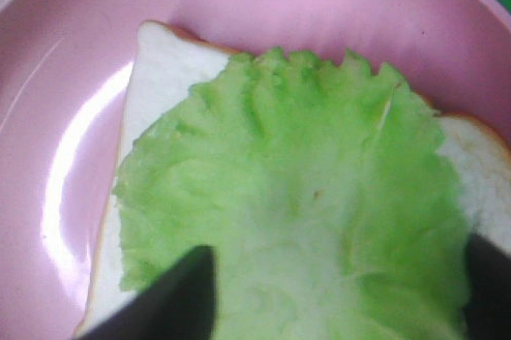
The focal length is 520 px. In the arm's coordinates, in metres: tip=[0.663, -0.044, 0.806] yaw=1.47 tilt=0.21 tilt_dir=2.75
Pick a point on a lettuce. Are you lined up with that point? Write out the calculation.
Lettuce: at (298, 182)
Where the gripper would land: (319, 230)
Offset right in the image ≈ -0.006 m
Offset up in the image ≈ 0.013 m
Image right, in the arm's axes = (cos(yaw), sin(yaw)) = (cos(1.47), sin(1.47)) = (0.101, 0.995)
Image up, in the arm's axes = (-sin(yaw), cos(yaw)) = (-0.995, 0.101)
Move = offset right · image right + offset up · image up = -0.006 · (0.101, 0.995) + 0.013 · (-0.995, 0.101) = (-0.014, -0.005) m
Goal = tip + move = (0.663, -0.044) + (-0.014, -0.005) = (0.649, -0.049) m
Distance to move = √((-0.014)² + (-0.005)²) = 0.015 m
Lined up (within 0.02 m)? 0.015 < 0.02, so yes
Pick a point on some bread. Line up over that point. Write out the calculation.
Bread: at (162, 69)
Where the gripper would land: (319, 230)
Offset right in the image ≈ -0.047 m
Offset up in the image ≈ 0.046 m
Image right, in the arm's axes = (cos(yaw), sin(yaw)) = (cos(1.47), sin(1.47)) = (0.101, 0.995)
Image up, in the arm's axes = (-sin(yaw), cos(yaw)) = (-0.995, 0.101)
Move = offset right · image right + offset up · image up = -0.047 · (0.101, 0.995) + 0.046 · (-0.995, 0.101) = (-0.051, -0.042) m
Goal = tip + move = (0.663, -0.044) + (-0.051, -0.042) = (0.612, -0.086) m
Distance to move = √((-0.051)² + (-0.042)²) = 0.066 m
Lined up before the move (within 0.02 m)? 0.066 ≥ 0.02, so no
